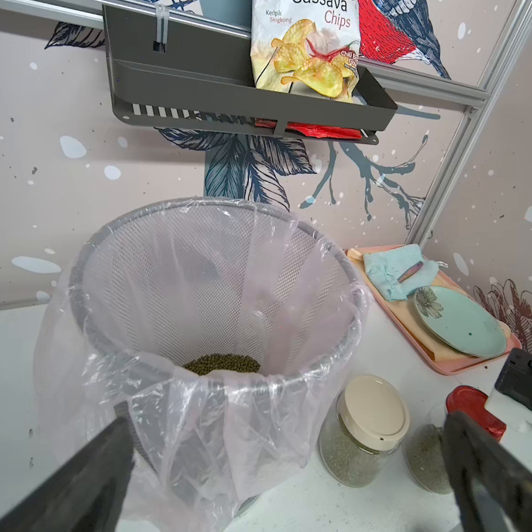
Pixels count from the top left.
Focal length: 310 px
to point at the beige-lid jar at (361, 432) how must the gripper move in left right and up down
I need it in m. The offset is 0.087 m right and 0.230 m down.
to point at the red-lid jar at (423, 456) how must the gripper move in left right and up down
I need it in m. The offset is 0.184 m right and 0.313 m down.
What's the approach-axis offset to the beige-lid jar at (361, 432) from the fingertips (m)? The beige-lid jar at (361, 432) is 0.158 m ahead.
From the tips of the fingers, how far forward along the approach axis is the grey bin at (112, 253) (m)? That'd be 0.179 m.
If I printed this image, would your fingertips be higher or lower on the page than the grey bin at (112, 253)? In the image, the fingertips appear lower than the grey bin at (112, 253).
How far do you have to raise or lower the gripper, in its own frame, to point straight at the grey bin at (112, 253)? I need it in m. The up/down move of the end effector in its own frame that lines it up with the grey bin at (112, 253) is 0.032 m down.
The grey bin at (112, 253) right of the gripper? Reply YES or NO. NO
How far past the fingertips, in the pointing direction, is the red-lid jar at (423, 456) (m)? Approximately 0.184 m.
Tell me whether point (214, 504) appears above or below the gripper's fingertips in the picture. Point (214, 504) appears below the gripper's fingertips in the picture.
